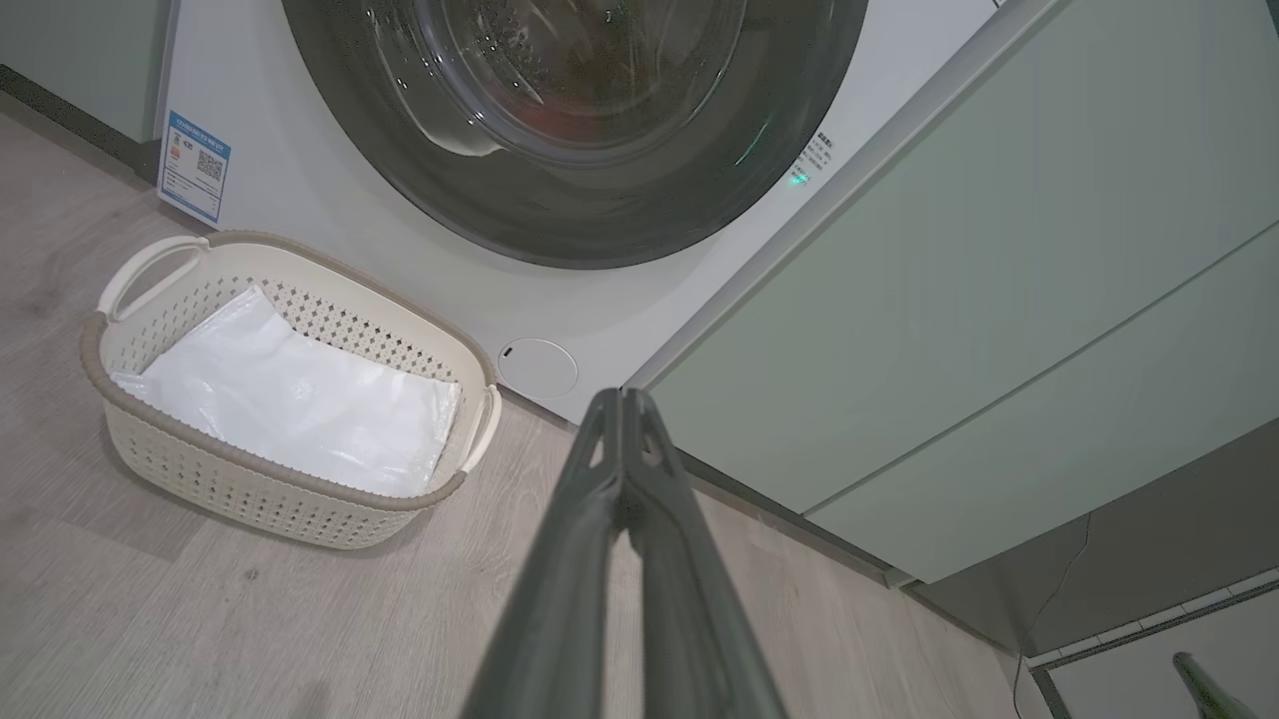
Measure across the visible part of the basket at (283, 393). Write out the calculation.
Real span: about 25.7 cm
Edge pixels: (226, 516), (345, 264)
Apparent span = sqrt((345 - 226)^2 + (516 - 264)^2) = 279 px
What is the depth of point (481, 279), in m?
0.601
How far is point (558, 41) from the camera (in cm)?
47.1
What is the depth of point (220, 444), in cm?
33.5
